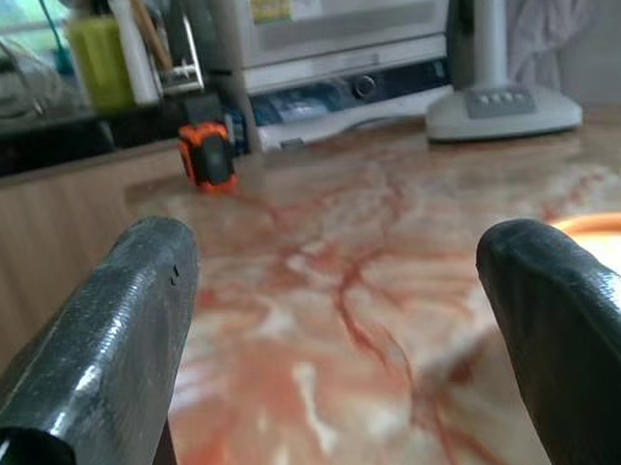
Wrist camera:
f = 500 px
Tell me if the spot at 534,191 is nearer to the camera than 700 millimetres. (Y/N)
Y.
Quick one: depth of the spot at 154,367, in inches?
It's about 3.0 inches away.
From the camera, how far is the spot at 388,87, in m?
That's 0.942 metres.
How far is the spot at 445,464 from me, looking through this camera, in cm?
Looks like 21.7 centimetres.
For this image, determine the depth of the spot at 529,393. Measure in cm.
I'd estimate 8.4 centimetres.
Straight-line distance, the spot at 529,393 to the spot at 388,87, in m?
Looks like 0.915 metres.
